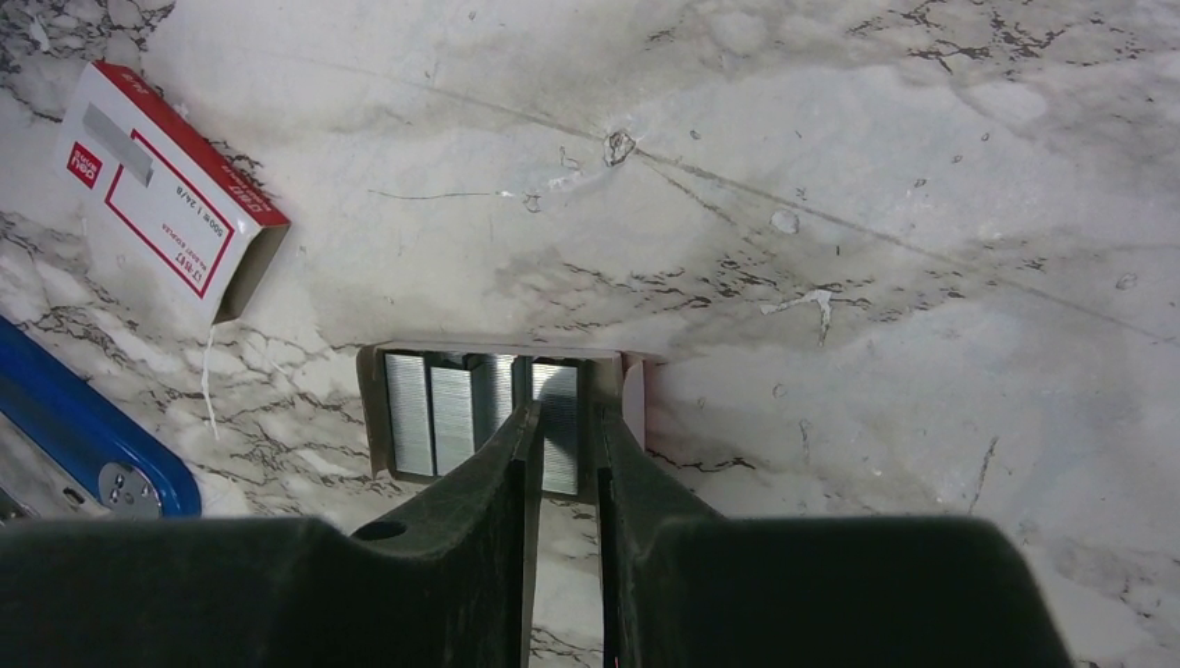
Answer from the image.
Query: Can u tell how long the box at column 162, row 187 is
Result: approx. 2.8 inches
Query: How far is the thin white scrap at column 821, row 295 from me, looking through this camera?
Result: approx. 5.3 inches
